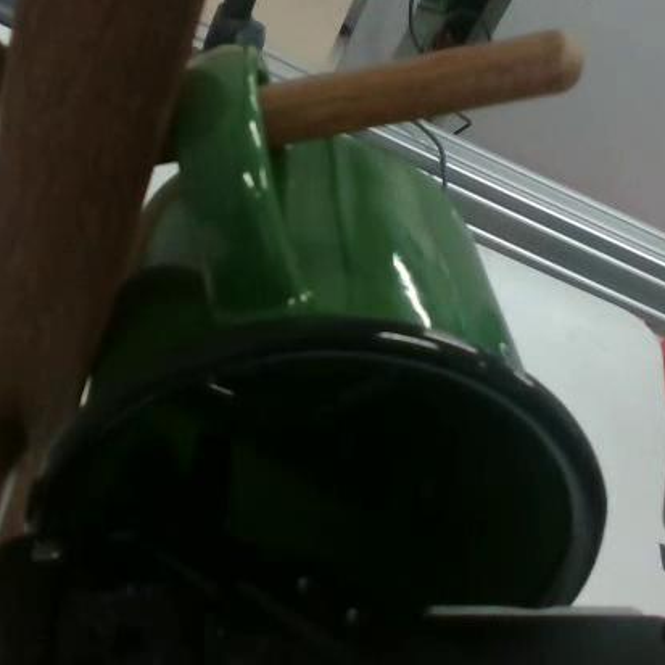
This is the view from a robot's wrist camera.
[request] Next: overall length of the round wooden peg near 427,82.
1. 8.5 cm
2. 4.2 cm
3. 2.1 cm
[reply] 2
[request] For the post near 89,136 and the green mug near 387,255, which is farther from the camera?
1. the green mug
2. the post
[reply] 1
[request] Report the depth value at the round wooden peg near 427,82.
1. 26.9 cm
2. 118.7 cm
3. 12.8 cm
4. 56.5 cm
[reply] 3
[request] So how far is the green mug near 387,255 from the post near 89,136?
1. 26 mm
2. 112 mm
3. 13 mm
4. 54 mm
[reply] 4
